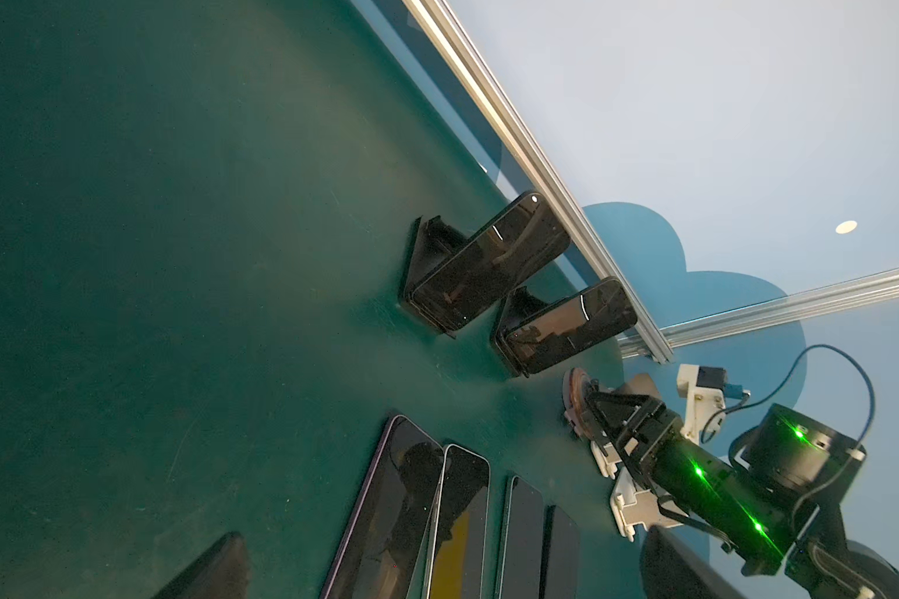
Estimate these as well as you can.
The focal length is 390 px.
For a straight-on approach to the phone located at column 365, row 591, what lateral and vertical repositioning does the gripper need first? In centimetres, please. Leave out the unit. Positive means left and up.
(+5.6, -20.2)

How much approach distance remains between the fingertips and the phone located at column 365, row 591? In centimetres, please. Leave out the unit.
9.8

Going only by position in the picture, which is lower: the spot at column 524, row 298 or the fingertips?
the fingertips

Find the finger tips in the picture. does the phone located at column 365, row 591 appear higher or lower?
lower

